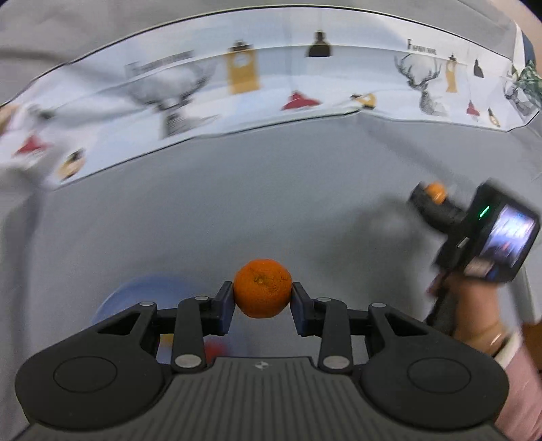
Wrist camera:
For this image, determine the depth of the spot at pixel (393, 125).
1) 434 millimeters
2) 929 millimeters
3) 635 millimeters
1
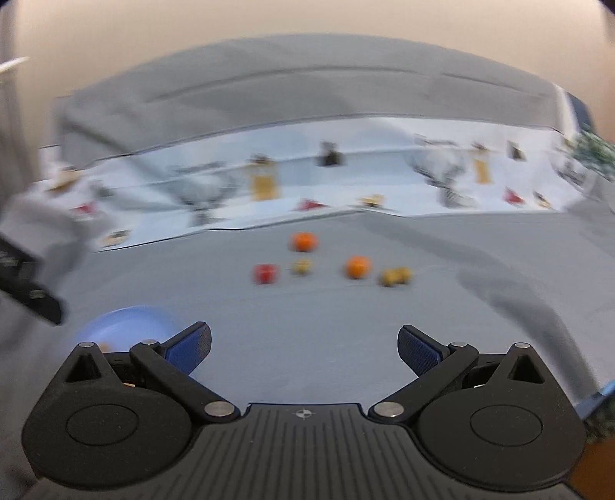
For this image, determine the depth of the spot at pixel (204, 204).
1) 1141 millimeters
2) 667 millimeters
2
